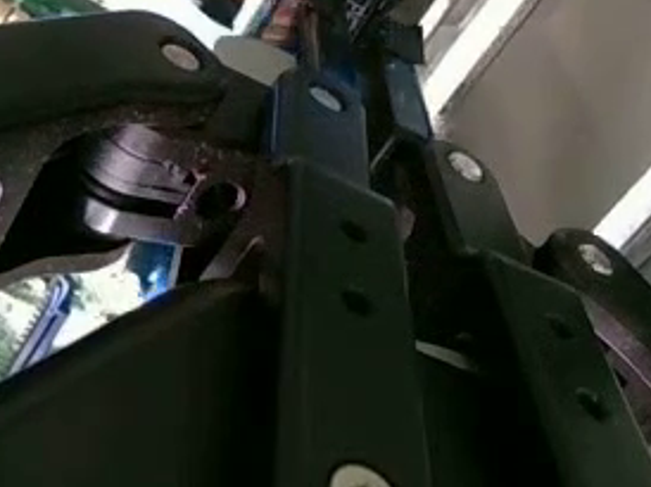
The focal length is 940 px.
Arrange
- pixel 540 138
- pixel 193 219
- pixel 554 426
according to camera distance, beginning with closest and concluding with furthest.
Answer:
1. pixel 554 426
2. pixel 193 219
3. pixel 540 138

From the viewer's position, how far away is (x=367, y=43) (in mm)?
156

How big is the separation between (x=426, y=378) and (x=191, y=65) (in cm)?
4.7

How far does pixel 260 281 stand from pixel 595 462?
0.110ft

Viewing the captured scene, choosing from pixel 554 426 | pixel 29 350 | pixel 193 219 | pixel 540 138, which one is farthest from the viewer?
pixel 29 350

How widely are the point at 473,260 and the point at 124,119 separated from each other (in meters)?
0.042

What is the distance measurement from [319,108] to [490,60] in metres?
0.225

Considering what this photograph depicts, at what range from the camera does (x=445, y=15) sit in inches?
6.86

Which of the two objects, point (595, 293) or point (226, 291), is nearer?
point (226, 291)

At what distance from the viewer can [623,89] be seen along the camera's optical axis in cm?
22.3

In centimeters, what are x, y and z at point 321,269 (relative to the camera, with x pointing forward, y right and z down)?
(8.6, 0.0, 0.2)

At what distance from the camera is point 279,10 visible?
168mm

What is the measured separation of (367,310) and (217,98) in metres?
0.041

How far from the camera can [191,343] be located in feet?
0.272

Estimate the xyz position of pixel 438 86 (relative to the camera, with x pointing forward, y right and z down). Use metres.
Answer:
(0.178, 0.021, -0.030)

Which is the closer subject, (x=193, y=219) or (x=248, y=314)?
(x=248, y=314)

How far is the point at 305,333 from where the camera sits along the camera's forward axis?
7.8 cm

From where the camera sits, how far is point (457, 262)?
0.108 meters

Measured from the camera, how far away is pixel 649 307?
12.2cm

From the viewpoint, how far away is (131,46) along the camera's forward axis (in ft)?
0.351

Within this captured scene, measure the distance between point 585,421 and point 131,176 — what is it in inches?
2.22

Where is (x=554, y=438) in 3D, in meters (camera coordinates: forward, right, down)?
(0.082, 0.019, 0.016)
